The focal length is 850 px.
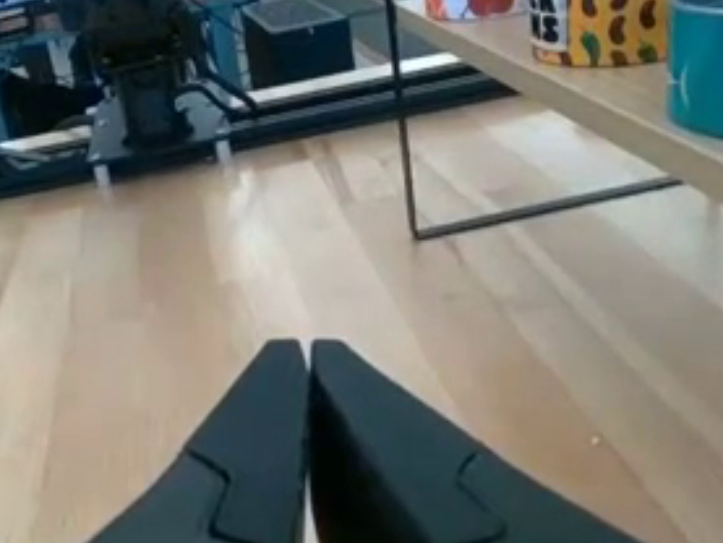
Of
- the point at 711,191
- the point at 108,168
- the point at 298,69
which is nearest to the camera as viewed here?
the point at 711,191

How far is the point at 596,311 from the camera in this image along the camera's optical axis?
447 millimetres

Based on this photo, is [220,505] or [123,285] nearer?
[220,505]

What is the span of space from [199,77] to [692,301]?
468mm

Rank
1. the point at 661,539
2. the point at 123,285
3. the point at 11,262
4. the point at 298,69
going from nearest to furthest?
the point at 661,539, the point at 123,285, the point at 11,262, the point at 298,69

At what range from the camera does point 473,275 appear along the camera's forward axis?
49.3cm

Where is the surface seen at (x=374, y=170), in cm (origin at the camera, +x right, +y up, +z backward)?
(0.7, 7.8, -65.6)

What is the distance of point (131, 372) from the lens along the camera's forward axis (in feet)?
1.436

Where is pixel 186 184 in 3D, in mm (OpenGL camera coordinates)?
(-146, 73, -686)

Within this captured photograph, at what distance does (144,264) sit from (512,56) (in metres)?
0.305

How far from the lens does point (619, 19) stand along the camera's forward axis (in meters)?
0.303

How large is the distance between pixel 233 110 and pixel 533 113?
0.870 ft

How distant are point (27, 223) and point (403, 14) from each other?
0.361 m

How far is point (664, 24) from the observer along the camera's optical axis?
30.4cm

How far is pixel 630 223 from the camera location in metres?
0.530

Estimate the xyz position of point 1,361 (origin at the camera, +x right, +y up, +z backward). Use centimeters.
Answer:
(-20.8, -5.2, -46.2)

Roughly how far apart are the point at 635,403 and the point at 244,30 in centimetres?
260.2

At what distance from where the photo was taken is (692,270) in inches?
18.63

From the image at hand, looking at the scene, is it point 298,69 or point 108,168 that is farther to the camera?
point 298,69

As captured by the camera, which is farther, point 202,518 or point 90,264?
point 90,264

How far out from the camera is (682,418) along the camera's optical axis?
1.207 ft

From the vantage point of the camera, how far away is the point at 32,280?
1.821 feet

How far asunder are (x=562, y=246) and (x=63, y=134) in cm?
56.1
